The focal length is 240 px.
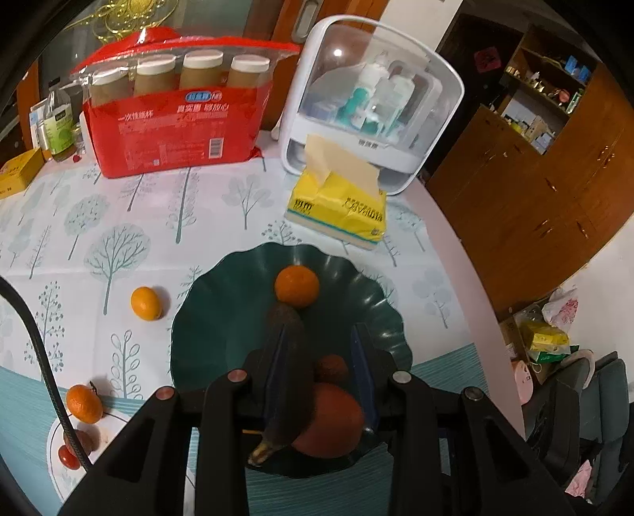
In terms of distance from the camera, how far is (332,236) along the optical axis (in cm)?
34.3

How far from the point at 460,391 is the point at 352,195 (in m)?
0.310

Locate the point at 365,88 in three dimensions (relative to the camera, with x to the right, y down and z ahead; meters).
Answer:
(0.087, -0.315, 0.334)

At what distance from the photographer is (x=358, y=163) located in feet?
1.100

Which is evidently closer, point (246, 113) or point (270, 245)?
point (270, 245)

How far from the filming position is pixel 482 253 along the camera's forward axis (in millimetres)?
1517

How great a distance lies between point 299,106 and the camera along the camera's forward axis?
0.293 meters

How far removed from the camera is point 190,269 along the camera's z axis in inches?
9.87

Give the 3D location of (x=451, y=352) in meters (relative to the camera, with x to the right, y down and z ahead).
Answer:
(0.193, 0.118, 0.294)

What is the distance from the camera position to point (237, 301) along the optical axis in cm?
24.1

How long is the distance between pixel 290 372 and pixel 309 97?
35.2 cm

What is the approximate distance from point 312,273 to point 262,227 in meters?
0.111

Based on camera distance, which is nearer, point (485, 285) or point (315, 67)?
point (315, 67)

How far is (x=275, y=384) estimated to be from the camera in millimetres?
85

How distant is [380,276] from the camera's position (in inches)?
12.98

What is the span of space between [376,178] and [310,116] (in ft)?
0.460

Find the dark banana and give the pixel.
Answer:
(285,381)

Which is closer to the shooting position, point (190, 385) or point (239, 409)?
point (239, 409)
